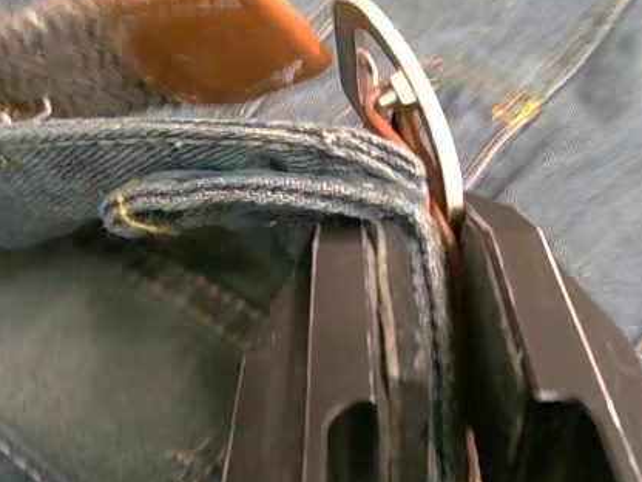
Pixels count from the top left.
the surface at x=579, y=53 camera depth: 19.4 cm
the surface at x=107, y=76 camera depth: 11.5 cm
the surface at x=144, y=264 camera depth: 14.6 cm
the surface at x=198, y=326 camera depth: 14.0 cm
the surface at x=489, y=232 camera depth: 7.1 cm
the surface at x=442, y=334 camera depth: 7.1 cm
